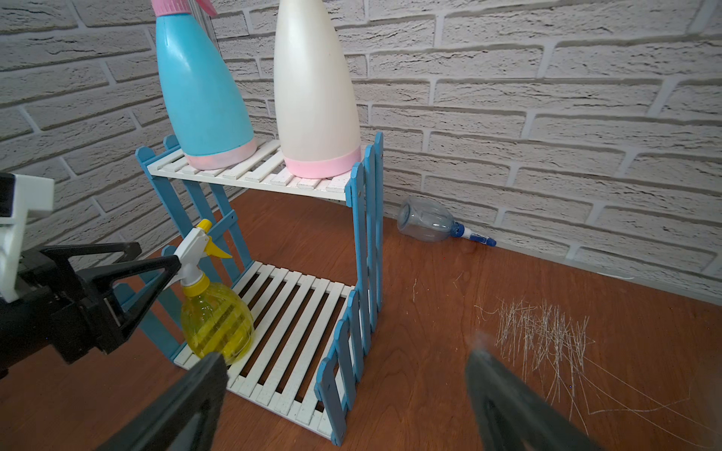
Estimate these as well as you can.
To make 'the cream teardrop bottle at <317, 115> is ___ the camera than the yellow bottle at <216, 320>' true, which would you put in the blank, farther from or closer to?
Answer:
closer to
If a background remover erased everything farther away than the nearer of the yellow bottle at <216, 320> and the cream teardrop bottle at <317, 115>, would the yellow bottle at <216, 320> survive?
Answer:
no
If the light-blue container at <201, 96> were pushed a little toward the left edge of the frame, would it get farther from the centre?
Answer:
yes
